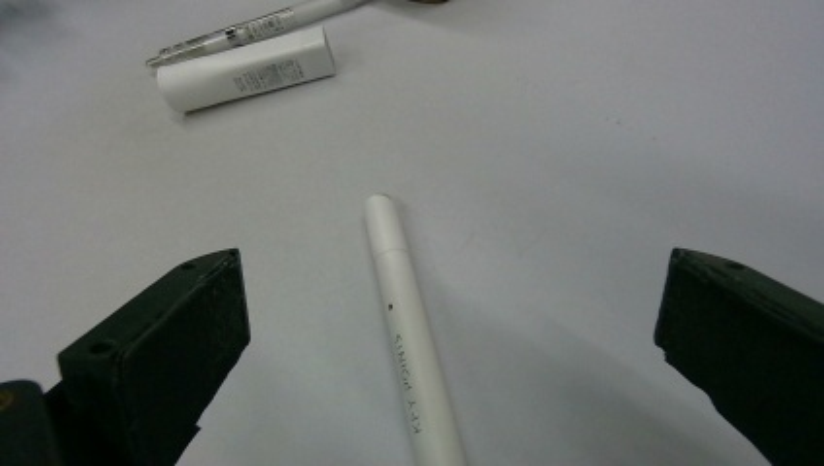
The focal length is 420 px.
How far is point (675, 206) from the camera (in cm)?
14.8
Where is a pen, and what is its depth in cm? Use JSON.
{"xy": [430, 418], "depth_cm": 11.3}
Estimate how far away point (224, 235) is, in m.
0.176
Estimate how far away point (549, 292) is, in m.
0.139
